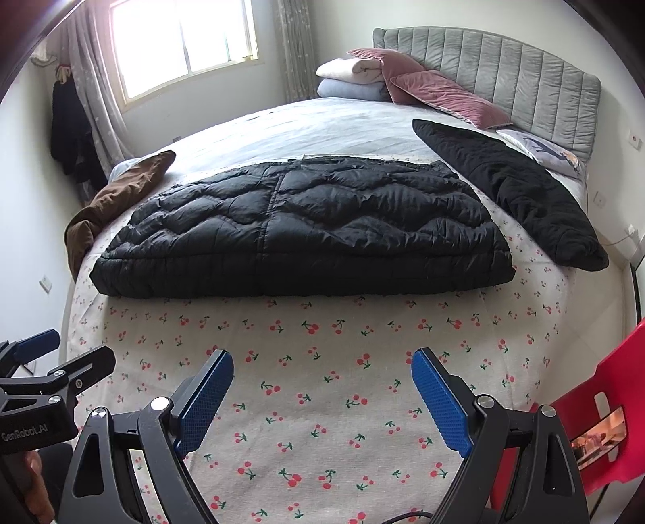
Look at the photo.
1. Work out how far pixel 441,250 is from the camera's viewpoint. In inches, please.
about 9.8 inches
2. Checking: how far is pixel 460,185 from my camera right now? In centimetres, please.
about 31.2 centimetres
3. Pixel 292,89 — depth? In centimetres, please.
about 185.7 centimetres
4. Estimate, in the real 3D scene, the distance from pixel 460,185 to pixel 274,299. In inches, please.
about 12.3 inches
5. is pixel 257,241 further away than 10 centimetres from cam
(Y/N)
Y
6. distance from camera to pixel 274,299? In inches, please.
about 11.2 inches
